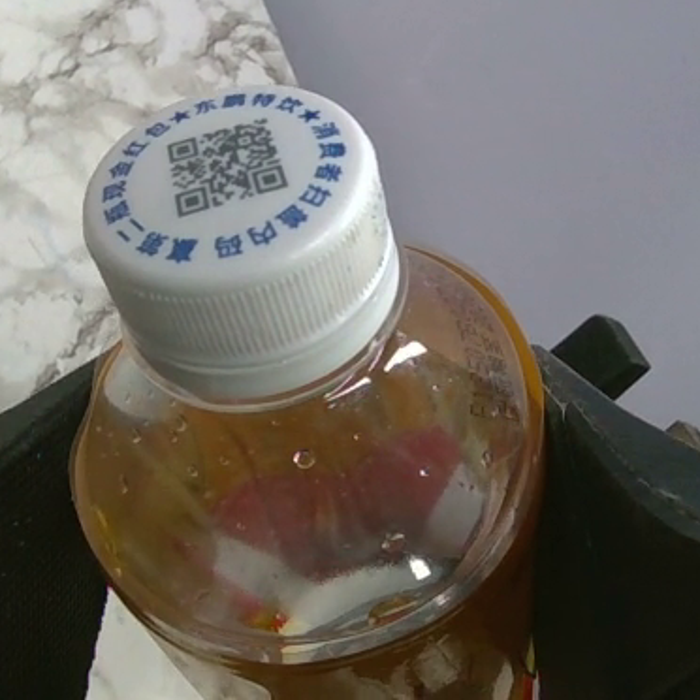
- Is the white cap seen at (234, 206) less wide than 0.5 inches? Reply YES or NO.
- NO.
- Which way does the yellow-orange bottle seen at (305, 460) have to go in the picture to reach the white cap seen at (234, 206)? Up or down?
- Up.
